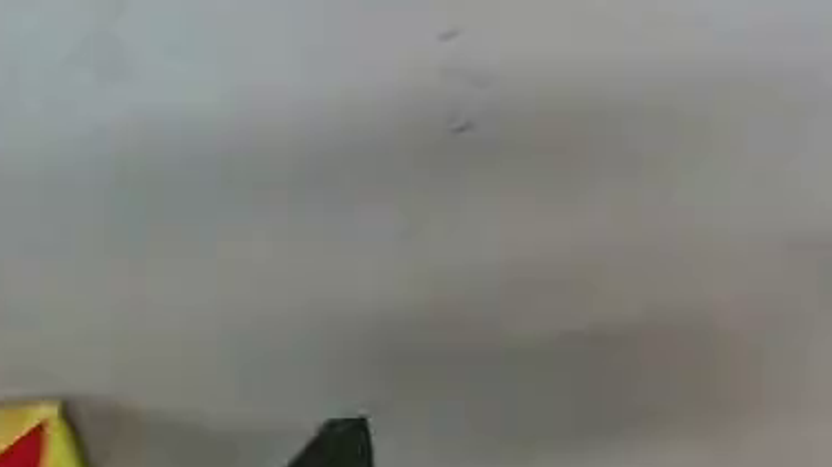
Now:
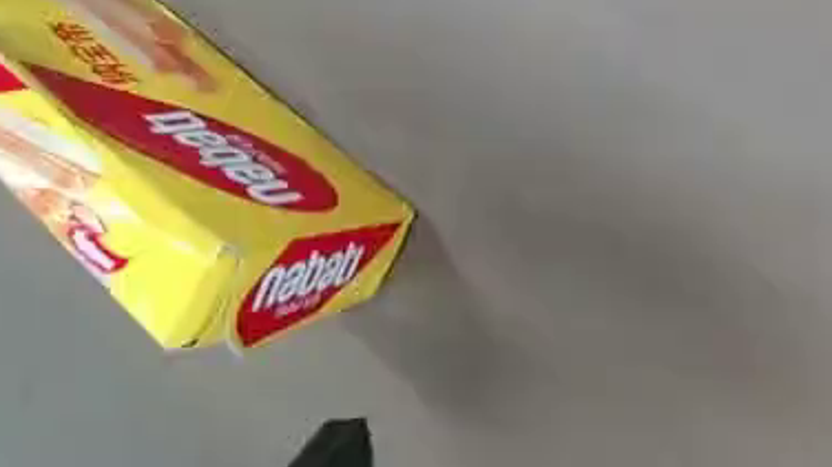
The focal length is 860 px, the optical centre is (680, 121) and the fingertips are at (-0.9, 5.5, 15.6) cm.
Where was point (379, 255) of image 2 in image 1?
out of view
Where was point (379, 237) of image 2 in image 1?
[26, 457]
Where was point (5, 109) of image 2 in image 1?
out of view
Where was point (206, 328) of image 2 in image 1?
out of view
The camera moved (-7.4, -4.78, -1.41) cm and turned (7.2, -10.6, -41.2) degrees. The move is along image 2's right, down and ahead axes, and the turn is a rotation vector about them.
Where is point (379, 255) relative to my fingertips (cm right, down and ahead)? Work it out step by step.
Same point in image 1: out of view, so can't triangulate
Depth by eye ≈ 31.1 cm
Right of the camera = (x - centre x) · depth / focal length = (379 - 680) · 31.1 / 860 = -10.9 cm
Down from the camera = (y - centre y) · depth / focal length = (255 - 121) · 31.1 / 860 = 4.8 cm
From the fingertips = (right, down, depth) - fingertips = (-10.9, 4.8, 31.1) - (-0.9, 5.5, 15.6) = (-10.0, -0.7, 15.5) cm
Would closing now pinch that exact spot? no
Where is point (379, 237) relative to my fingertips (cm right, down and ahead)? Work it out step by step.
Same point in image 1: (26, 457)
Lens distortion: small
With the camera's turn undone = (26, 457) rotated by (-7.2, 10.6, 41.2) degrees = (145, 106)
Shift in x = 145 - 379 = -234 px
Pixels from centre = 145 - 680 = -535 px
Depth = (focal length · move right - pixels from centre · move ahead) / shift = (860 · (-7.4) - (-535) · (-1.41)) / (-234) = (-6364 - 754.35) / (-234) = -7118.35 / (-234) = 30.4 cm
Right of the camera = (x - centre x) · depth / focal length = (379 - 680) · 30.4 / 860 = -10.6 cm
Down from the camera = (y - centre y) · depth / focal length = (237 - 121) · 30.4 / 860 = 4.1 cm
From the fingertips = (right, down, depth) - fingertips = (-10.6, 4.1, 30.4) - (-0.9, 5.5, 15.6) = (-9.7, -1.4, 14.8) cm
Would closing now pinch that exact spot? no
